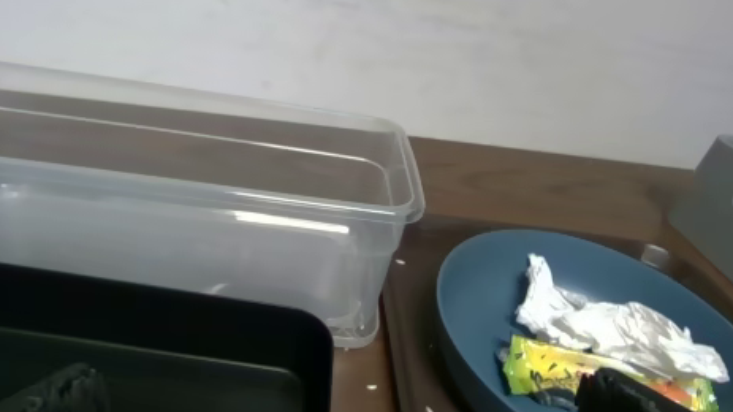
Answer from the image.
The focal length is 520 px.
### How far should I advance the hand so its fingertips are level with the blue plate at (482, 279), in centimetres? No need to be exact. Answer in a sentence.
The axial distance from the jaws to the blue plate at (482, 279) is 24 cm.

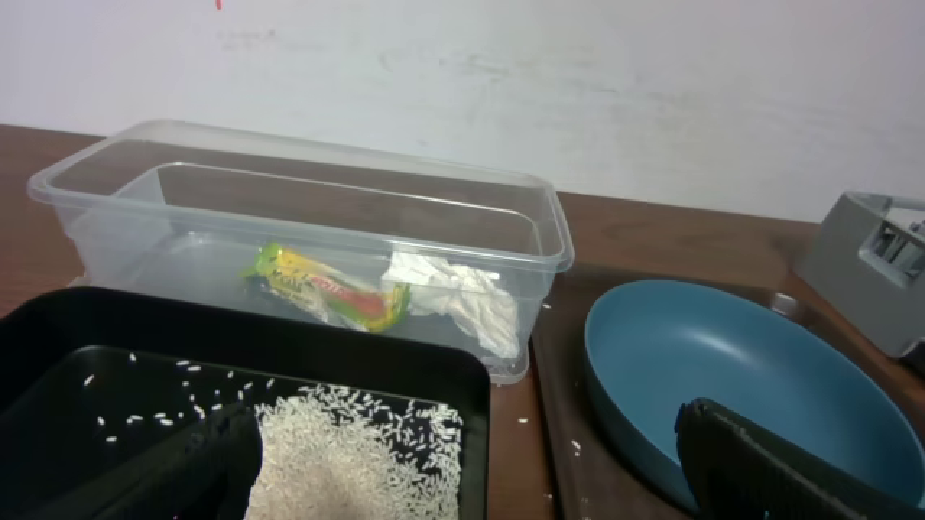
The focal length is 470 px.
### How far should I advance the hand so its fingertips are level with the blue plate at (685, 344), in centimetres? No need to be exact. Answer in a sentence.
The axial distance from the jaws to the blue plate at (685, 344) is 24 cm.

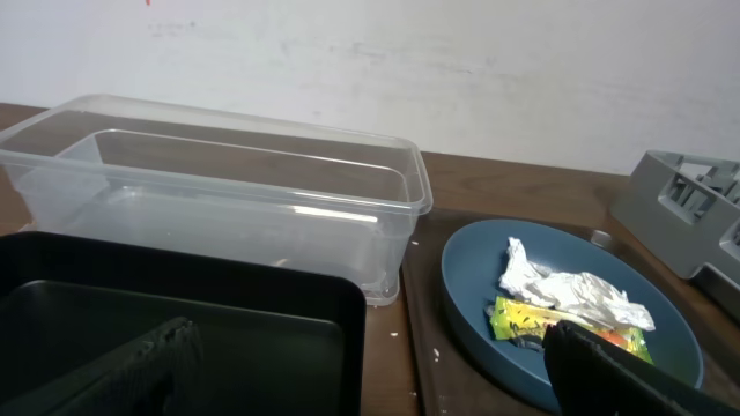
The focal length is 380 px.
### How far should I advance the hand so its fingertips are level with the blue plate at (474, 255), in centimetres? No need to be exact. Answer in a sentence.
The axial distance from the jaws to the blue plate at (474, 255) is 24 cm.

